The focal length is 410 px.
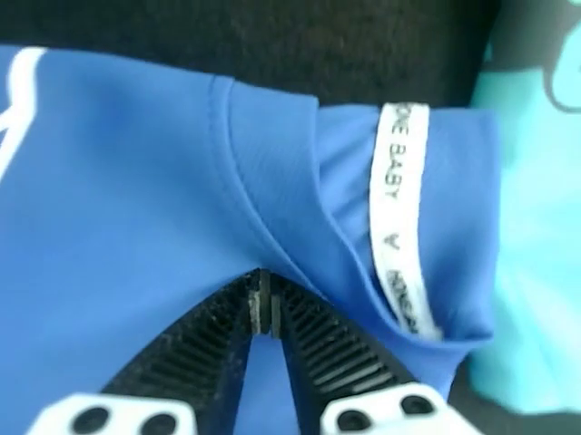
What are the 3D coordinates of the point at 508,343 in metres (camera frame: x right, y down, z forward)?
(0.059, 0.036, 0.117)

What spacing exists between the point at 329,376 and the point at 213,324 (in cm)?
3.2

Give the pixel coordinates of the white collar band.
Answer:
(398, 208)

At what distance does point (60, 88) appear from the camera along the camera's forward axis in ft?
0.367

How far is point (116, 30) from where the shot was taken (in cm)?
11.5

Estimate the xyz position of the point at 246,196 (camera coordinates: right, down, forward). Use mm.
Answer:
(-15, -6, 114)

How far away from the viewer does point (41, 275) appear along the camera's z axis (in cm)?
11.8

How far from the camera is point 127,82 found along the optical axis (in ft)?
0.367

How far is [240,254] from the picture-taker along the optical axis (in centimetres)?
12.0

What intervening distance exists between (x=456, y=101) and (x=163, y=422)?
112 millimetres

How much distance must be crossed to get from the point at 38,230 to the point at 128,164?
32 mm

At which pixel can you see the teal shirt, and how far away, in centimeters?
(536, 227), 11.2 centimeters

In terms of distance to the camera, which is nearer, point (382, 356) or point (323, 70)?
point (382, 356)

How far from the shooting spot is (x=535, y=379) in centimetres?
11.6

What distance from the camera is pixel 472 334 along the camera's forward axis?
11.0 cm

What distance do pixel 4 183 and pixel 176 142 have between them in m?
0.049

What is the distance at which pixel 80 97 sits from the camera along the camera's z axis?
11.3cm

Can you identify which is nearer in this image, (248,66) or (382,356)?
(382,356)
